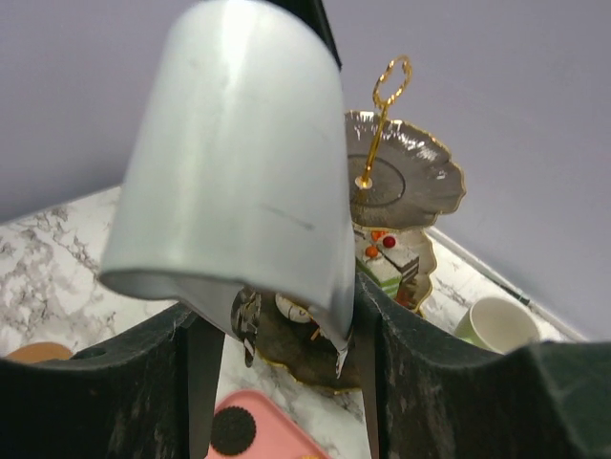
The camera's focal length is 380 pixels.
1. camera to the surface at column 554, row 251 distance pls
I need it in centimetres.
54.6
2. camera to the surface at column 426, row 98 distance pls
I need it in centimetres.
60.3
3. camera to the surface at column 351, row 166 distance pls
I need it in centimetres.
37.1
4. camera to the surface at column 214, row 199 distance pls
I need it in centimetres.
7.5
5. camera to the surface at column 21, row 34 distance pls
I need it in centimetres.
48.9
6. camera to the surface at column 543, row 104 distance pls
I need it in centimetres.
48.3
